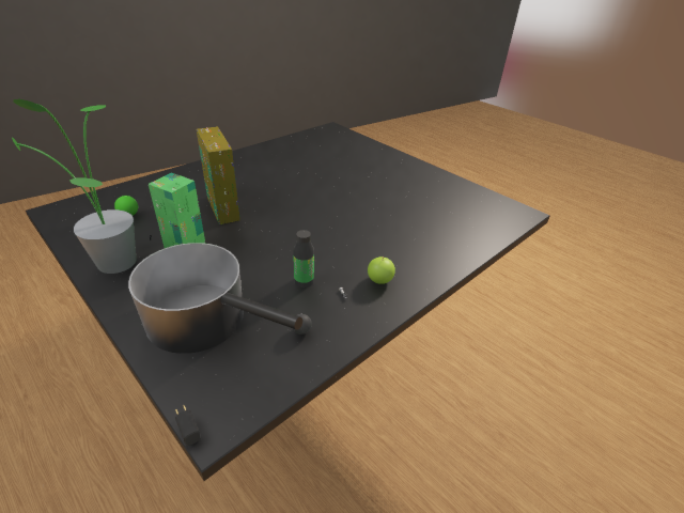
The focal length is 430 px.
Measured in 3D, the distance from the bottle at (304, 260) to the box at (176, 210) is 30 cm.
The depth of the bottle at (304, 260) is 93 cm.
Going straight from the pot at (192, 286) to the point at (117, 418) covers 104 cm.
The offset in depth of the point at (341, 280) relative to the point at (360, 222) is -20 cm.
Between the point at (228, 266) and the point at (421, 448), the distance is 113 cm.
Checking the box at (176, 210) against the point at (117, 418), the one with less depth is the box at (176, 210).
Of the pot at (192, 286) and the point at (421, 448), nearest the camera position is the pot at (192, 286).
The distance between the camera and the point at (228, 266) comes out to 90 cm.
